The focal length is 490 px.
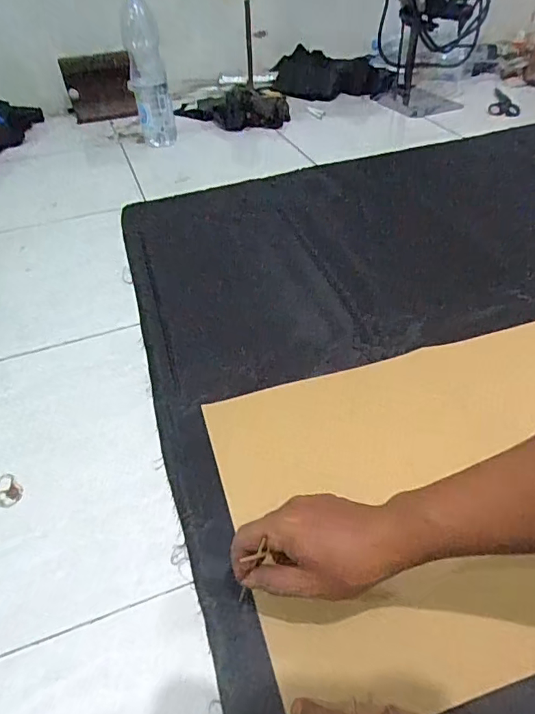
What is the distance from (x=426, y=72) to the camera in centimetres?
141.3

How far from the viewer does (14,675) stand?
400 mm

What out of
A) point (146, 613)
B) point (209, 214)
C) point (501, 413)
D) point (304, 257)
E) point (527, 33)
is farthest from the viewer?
point (527, 33)

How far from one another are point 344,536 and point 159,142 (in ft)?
3.70

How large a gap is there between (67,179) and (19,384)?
67.1 cm

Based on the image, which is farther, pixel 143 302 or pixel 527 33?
pixel 527 33

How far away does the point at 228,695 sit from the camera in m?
0.39

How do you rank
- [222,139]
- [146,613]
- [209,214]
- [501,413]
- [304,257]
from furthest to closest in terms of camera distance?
[222,139]
[209,214]
[304,257]
[501,413]
[146,613]

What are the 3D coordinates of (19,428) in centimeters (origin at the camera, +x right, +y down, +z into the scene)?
(-29.7, 8.6, 59.3)

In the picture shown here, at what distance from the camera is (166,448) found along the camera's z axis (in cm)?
56.0

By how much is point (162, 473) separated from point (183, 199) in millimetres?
654

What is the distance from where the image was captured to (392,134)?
1.37 metres

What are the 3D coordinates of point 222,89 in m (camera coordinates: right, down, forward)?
(-0.133, -0.799, 1.468)

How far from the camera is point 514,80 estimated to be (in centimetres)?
144.9

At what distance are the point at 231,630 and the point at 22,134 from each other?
1.34 m

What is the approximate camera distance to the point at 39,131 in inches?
52.81

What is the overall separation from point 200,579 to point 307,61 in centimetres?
152.5

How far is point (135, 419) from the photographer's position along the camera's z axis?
1.951 ft

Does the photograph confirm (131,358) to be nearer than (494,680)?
No

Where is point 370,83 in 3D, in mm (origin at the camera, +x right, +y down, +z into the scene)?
(323, -852, 1533)

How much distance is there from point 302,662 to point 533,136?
126.0cm

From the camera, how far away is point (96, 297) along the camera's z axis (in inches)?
30.35

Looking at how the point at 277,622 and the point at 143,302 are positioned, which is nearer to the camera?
the point at 277,622
